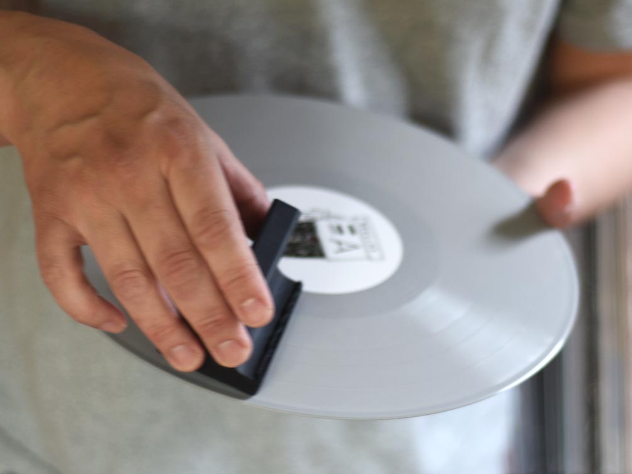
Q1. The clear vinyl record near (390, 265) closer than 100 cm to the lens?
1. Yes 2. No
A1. 1.

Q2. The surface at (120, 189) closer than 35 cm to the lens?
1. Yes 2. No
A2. 2.

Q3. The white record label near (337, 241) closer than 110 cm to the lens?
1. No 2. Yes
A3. 2.

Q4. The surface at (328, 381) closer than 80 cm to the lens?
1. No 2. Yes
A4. 2.

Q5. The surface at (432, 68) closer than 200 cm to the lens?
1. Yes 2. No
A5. 1.

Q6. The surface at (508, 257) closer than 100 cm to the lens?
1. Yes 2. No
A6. 1.

